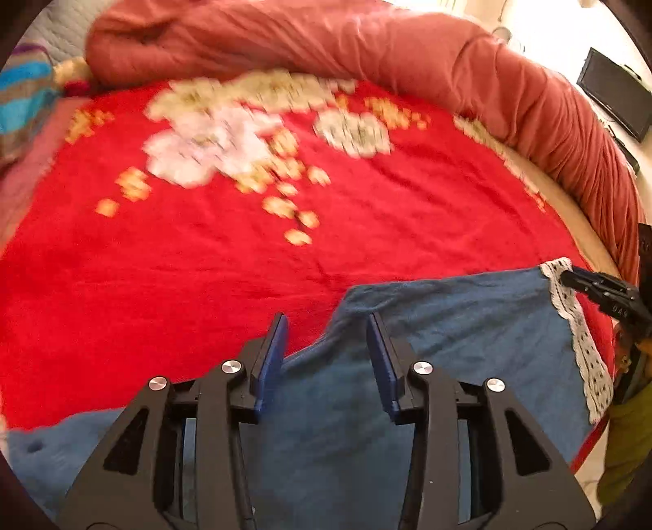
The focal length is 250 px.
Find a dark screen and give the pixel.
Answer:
(615,93)

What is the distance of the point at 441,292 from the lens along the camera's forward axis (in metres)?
0.161

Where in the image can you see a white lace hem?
(571, 317)

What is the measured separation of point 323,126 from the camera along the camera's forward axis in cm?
27.8

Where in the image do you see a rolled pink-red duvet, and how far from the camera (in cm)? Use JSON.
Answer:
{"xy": [407, 52], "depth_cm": 34.8}

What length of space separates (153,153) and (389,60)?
0.434 metres

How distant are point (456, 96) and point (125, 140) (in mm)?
609

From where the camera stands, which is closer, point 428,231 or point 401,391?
point 401,391

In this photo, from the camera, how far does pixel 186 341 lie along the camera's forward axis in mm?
123

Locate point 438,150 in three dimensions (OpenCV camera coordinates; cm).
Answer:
(16.5, -16.1, 31.5)

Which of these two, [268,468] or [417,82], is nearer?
[268,468]

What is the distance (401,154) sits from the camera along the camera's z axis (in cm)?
28.2

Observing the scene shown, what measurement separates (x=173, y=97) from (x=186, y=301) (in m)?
0.356

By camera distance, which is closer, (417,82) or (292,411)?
(292,411)

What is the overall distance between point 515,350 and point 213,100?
457 mm

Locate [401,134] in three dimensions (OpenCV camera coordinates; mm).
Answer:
(109, -180, 314)

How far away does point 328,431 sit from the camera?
9.9 centimetres

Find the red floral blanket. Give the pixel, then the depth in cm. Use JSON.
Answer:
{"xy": [244, 252], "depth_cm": 16.3}

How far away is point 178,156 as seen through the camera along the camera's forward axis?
0.209 m

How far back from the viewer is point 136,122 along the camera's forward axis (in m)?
0.240

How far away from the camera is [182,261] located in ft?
0.492
